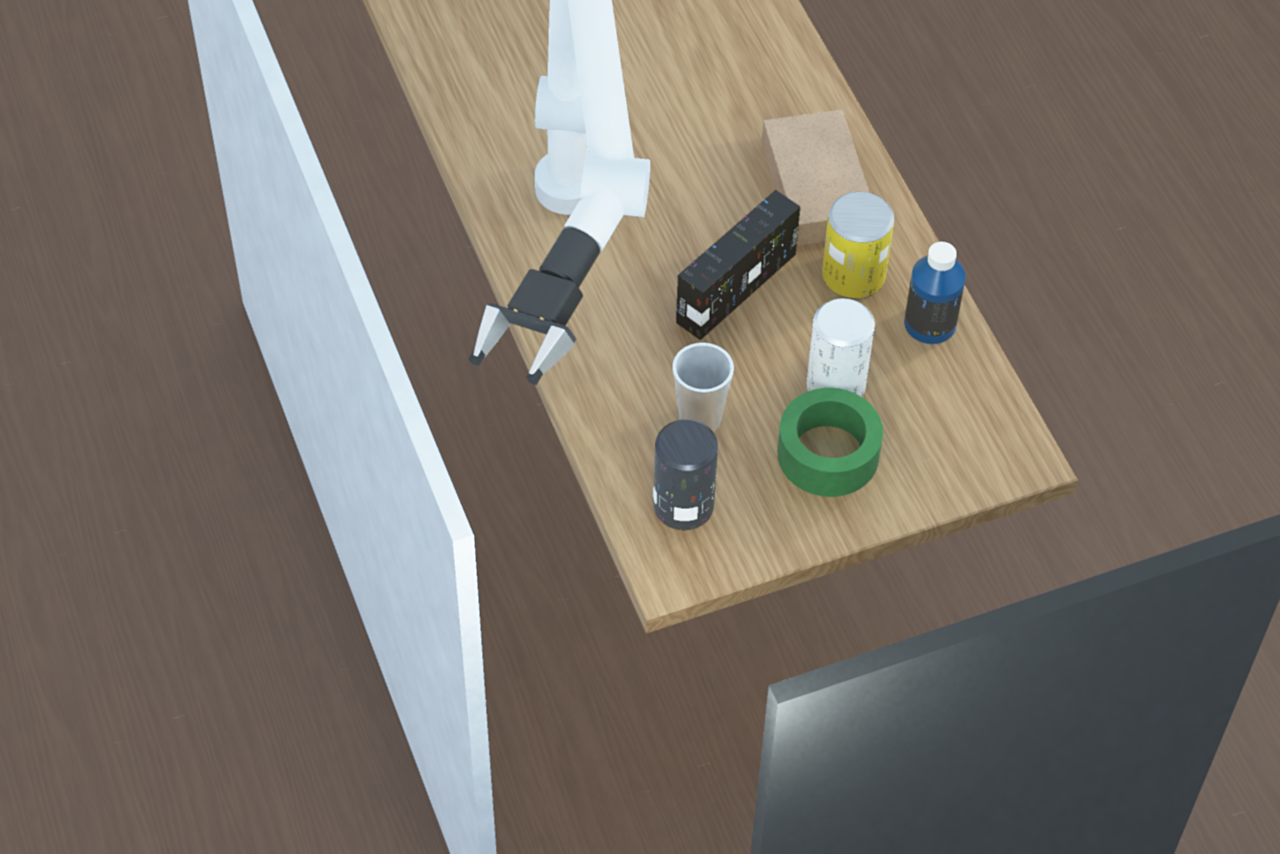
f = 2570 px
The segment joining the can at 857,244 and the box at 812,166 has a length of 18 cm.
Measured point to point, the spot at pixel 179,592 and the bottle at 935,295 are 122 cm apart.
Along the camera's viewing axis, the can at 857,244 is 288 cm out.
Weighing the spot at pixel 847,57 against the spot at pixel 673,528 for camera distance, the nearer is the spot at pixel 673,528.
